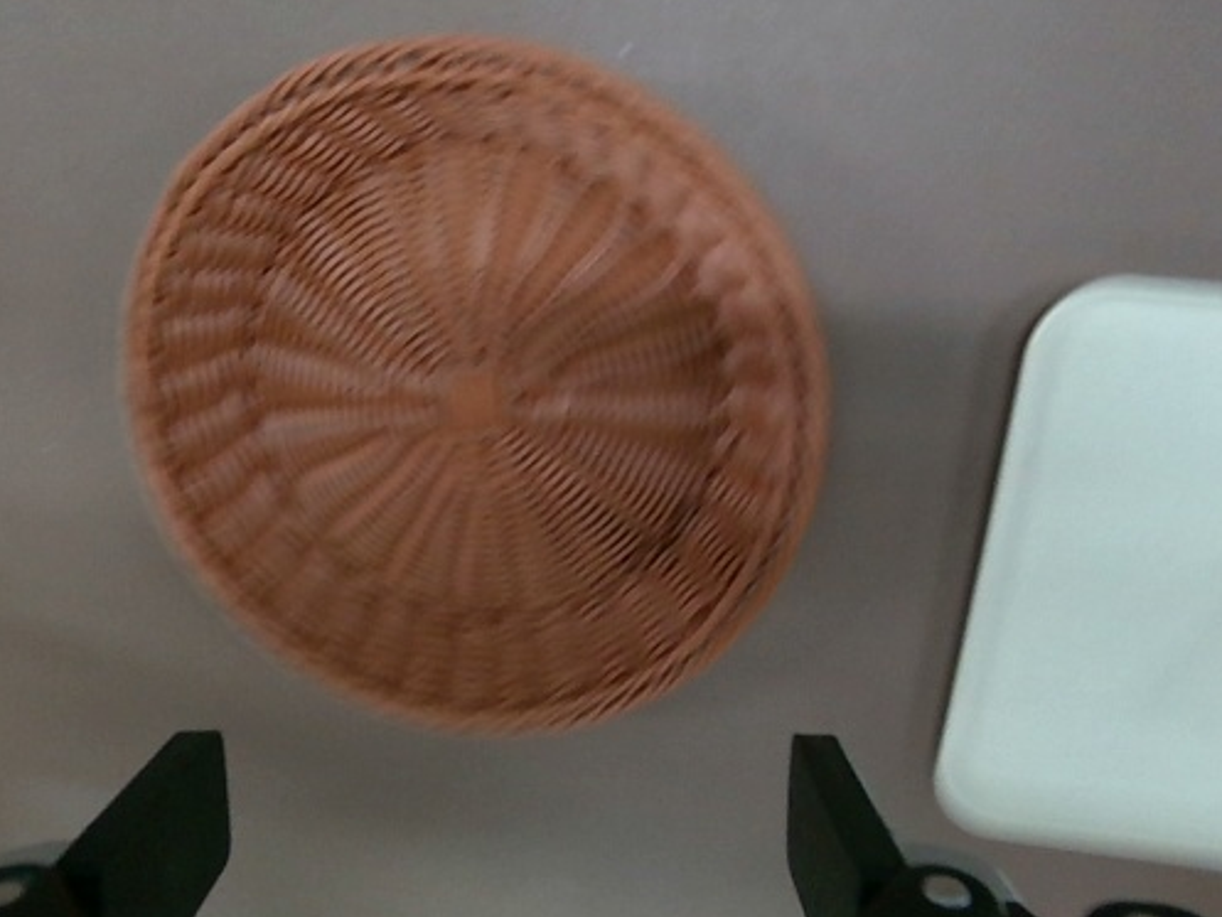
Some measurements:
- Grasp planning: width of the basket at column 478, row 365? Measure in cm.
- ~28.6 cm.
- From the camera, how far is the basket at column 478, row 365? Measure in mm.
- ~422 mm.
